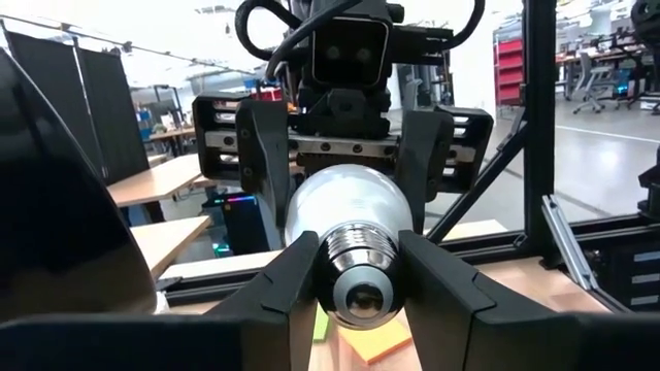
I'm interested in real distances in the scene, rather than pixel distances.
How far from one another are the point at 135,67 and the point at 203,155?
184.24 inches

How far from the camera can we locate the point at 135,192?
1.90 metres

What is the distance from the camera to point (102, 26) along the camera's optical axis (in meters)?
3.63

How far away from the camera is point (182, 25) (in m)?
4.05

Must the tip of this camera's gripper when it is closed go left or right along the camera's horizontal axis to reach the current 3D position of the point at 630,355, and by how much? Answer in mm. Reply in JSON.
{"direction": "right", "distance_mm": 23}

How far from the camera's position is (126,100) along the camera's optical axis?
8.249 feet

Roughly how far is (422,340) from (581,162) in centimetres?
386.7

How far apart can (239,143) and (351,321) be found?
0.13m

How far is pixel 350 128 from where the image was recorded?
208 mm

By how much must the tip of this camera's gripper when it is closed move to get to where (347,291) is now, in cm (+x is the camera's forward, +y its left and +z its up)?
(-2.7, 0.6, -0.6)

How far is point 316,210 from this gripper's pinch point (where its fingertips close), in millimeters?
19

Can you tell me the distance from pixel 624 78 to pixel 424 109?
6.26 meters

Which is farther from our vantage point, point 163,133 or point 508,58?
point 508,58

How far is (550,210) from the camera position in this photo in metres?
0.53

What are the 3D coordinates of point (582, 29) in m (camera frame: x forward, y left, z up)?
(4.546, -3.442, 2.189)

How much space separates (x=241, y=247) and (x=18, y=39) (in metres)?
1.63

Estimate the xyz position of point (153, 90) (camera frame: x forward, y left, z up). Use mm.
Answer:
(4181, 2256, 1238)

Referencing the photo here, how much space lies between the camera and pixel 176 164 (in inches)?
106.47

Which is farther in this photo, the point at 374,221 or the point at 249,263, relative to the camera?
the point at 249,263

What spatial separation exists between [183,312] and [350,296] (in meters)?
0.60

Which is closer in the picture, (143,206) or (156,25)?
(143,206)

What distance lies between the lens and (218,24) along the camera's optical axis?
4.21 metres

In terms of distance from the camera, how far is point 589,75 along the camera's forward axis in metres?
4.74

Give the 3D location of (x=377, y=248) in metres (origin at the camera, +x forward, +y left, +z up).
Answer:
(0.090, -0.012, -0.016)

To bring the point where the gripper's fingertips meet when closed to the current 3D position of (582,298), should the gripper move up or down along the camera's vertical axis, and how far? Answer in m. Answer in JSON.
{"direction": "down", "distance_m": 0.132}

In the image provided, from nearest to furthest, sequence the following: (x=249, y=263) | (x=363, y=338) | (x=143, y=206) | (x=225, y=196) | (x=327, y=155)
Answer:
(x=327, y=155) → (x=363, y=338) → (x=249, y=263) → (x=143, y=206) → (x=225, y=196)

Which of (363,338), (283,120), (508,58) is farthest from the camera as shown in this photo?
(508,58)
